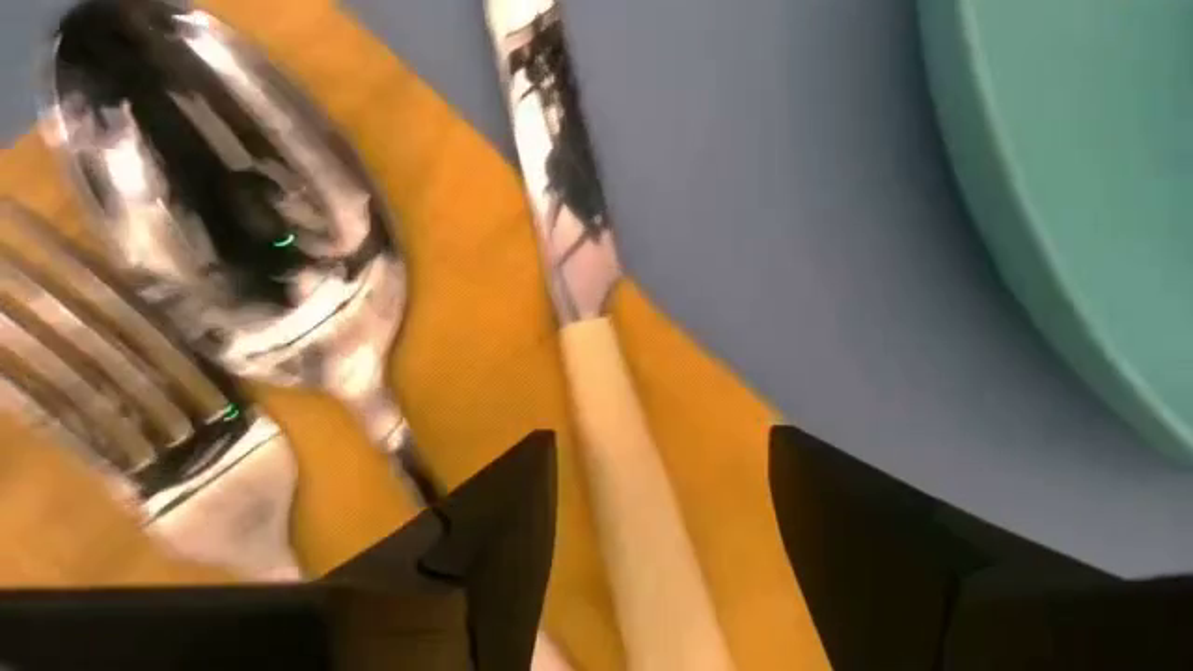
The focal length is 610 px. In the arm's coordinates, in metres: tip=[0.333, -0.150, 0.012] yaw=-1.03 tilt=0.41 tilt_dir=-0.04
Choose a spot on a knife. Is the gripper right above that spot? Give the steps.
Knife: at (580, 319)
Where the gripper would land: (656, 446)
Error right in the picture ≈ -0.013 m
Error up in the picture ≈ 0.023 m
Picture right, in the arm's axes = (cos(yaw), sin(yaw)) = (cos(-1.03), sin(-1.03)) = (0.515, -0.857)
Picture up, in the arm's axes = (-sin(yaw), cos(yaw)) = (0.857, 0.515)
Move = error right × picture right + error up × picture up = -0.013 × (0.515, -0.857) + 0.023 × (0.857, 0.515) = (0.013, 0.023) m
New position = tip + move = (0.333, -0.150) + (0.013, 0.023) = (0.346, -0.127) m
Length of the move = √(0.013² + 0.023²) = 0.026 m
Lined up (within 0.02 m)? 0.026 ≥ 0.02, so no
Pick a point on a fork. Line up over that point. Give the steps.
Fork: at (112, 373)
Where the gripper would land: (656, 446)
Error right in the picture ≈ -0.086 m
Error up in the picture ≈ 0.013 m
Picture right, in the arm's axes = (cos(yaw), sin(yaw)) = (cos(-1.03), sin(-1.03)) = (0.515, -0.857)
Picture up, in the arm's axes = (-sin(yaw), cos(yaw)) = (0.857, 0.515)
Move = error right × picture right + error up × picture up = -0.086 × (0.515, -0.857) + 0.013 × (0.857, 0.515) = (-0.033, 0.080) m
New position = tip + move = (0.333, -0.150) + (-0.033, 0.080) = (0.300, -0.070) m
Length of the move = √((-0.033)² + 0.080²) = 0.087 m
Already lined up (within 0.02 m)? 0.087 ≥ 0.02, so no
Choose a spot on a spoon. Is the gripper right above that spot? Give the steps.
Spoon: at (222, 205)
Where the gripper would land: (656, 446)
Error right in the picture ≈ -0.071 m
Error up in the picture ≈ 0.041 m
Picture right, in the arm's axes = (cos(yaw), sin(yaw)) = (cos(-1.03), sin(-1.03)) = (0.515, -0.857)
Picture up, in the arm's axes = (-sin(yaw), cos(yaw)) = (0.857, 0.515)
Move = error right × picture right + error up × picture up = -0.071 × (0.515, -0.857) + 0.041 × (0.857, 0.515) = (-0.001, 0.082) m
New position = tip + move = (0.333, -0.150) + (-0.001, 0.082) = (0.332, -0.068) m
Length of the move = √((-0.001)² + 0.082²) = 0.082 m
Lined up (within 0.02 m)? 0.082 ≥ 0.02, so no
